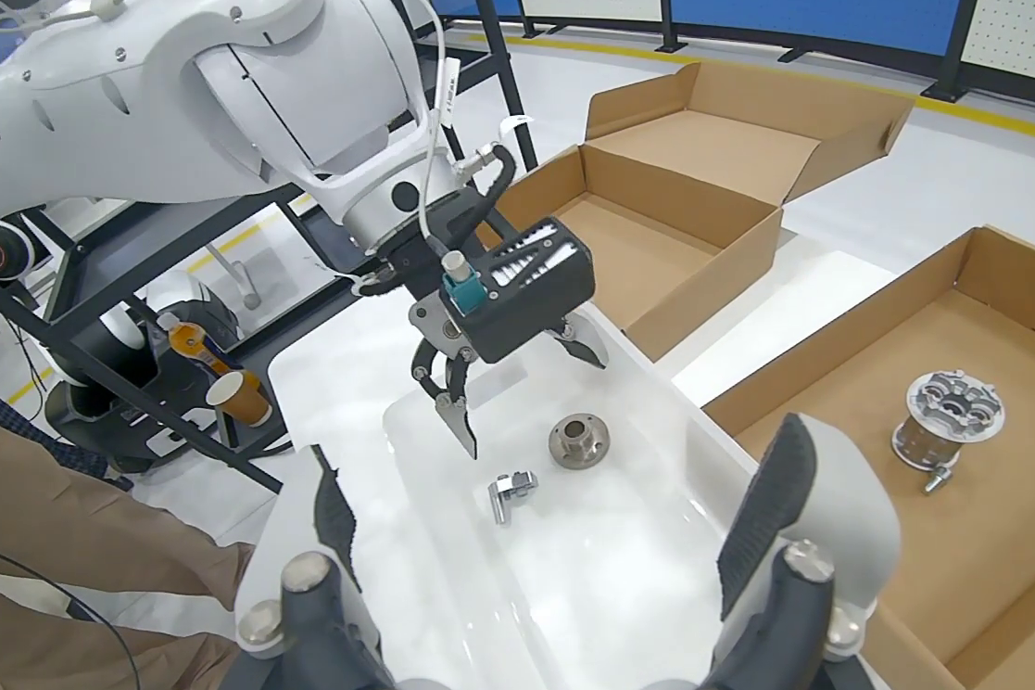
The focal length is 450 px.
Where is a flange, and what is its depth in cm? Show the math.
Location: (578, 443)
Edge pixels: (549, 441), (610, 441)
Size in the image = 610 − 549 = 61 px
Physical size ≈ 5.5 cm
Distance from the camera = focal length × physical size ÷ size in the image = 450 × 5.5 ÷ 61 = 40.6 cm
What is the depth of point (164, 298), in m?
1.677
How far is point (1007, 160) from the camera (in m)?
1.275
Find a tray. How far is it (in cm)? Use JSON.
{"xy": [635, 577], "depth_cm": 32.5}
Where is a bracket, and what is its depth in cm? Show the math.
Location: (506, 486)
Edge pixels: (492, 511), (524, 471)
Size in the image = √((524 − 492)² + (511 − 471)²) = 51 px
Physical size ≈ 4.2 cm
Distance from the camera = focal length × physical size ÷ size in the image = 450 × 4.2 ÷ 51 = 37.1 cm
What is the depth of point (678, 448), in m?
0.363
